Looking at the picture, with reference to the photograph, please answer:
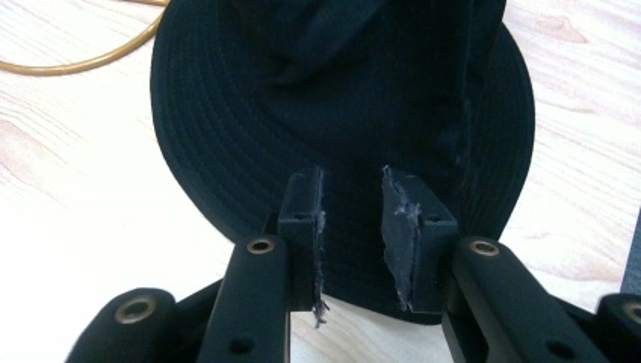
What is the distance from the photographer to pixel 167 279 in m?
0.172

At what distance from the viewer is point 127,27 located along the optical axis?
0.236 metres

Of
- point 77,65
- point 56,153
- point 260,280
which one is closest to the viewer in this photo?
point 260,280

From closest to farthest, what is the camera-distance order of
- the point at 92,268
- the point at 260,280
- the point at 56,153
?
1. the point at 260,280
2. the point at 92,268
3. the point at 56,153

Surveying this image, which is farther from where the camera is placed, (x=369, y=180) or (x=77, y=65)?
(x=77, y=65)

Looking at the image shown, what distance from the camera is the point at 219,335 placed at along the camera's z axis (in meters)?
0.050

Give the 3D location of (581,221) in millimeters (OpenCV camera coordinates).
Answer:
(153, 24, 191)

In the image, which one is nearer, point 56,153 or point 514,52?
point 56,153

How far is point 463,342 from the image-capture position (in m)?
0.065

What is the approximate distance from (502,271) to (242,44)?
0.191m

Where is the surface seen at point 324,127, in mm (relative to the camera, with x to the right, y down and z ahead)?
(2, -28, 174)

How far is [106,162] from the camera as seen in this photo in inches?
7.71

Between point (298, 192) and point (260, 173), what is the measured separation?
10.2 centimetres

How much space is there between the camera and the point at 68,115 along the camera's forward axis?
0.678 ft

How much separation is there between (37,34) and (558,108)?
36.6 centimetres

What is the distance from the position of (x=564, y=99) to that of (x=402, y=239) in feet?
0.707

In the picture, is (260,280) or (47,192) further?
(47,192)

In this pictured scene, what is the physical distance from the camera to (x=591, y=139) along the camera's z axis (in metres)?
0.214

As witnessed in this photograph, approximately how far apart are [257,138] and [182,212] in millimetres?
60

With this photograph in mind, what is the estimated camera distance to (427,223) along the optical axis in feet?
0.247

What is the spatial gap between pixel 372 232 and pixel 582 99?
0.183 metres

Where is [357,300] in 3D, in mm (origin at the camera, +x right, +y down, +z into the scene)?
(19, 60, 165)

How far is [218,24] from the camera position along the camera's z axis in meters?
0.223
